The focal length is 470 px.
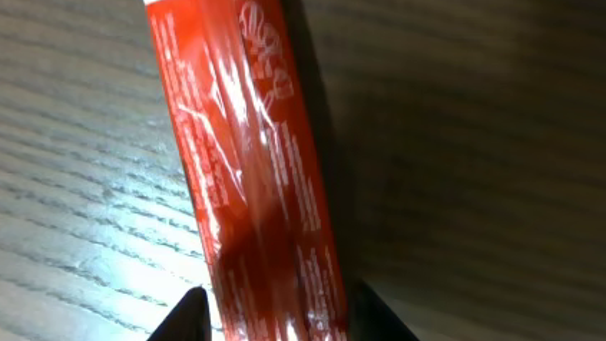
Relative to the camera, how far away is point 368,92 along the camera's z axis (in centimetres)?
9.9

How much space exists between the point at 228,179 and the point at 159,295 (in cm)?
4.1

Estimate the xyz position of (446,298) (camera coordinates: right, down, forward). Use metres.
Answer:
(0.032, 0.029, 0.109)

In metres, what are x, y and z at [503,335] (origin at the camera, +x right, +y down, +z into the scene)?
(0.045, 0.037, 0.110)

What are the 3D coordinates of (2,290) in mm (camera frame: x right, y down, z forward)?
(-78, 31, 115)

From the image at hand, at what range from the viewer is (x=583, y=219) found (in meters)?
0.10

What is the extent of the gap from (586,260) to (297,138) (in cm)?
6.8

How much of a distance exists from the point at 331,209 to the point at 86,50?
0.215 feet

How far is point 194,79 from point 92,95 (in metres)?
0.03

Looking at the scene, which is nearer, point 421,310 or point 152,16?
point 152,16

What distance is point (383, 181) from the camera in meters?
0.10

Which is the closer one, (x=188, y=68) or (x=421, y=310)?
(x=188, y=68)

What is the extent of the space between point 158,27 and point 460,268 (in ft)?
0.27

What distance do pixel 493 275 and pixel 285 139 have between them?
0.185ft

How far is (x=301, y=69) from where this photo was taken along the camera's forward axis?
0.324 ft

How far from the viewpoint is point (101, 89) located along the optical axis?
0.10 meters

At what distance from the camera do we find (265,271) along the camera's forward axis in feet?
0.31

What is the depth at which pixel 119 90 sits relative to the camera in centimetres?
10.2

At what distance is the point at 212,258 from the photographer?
0.10m

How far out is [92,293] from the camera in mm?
114
